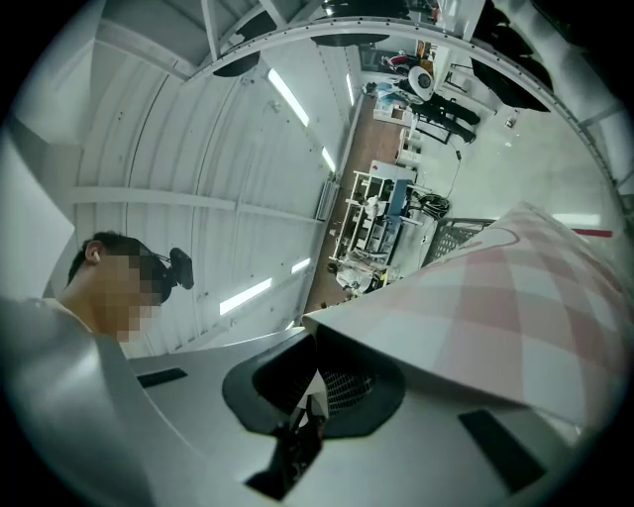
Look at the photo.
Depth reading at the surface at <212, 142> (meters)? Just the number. 1.2
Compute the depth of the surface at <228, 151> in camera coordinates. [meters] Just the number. 1.4
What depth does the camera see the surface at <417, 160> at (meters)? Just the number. 3.4
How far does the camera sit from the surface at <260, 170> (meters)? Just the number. 1.9
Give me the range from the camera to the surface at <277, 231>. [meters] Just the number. 2.9
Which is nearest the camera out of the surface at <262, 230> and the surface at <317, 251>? surface at <262, 230>
